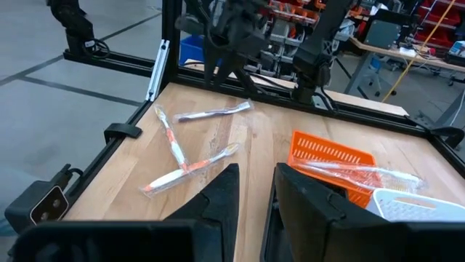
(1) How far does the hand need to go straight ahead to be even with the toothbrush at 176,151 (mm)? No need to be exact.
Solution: Approx. 268mm
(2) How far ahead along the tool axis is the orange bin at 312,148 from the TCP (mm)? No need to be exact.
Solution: Approx. 308mm
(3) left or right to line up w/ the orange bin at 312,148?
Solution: Right
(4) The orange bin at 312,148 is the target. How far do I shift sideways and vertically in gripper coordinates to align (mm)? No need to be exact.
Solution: Right 138mm, then down 129mm
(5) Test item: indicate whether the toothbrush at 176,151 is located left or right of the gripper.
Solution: Left
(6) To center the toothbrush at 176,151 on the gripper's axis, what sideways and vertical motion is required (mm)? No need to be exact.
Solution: Left 108mm, then down 117mm
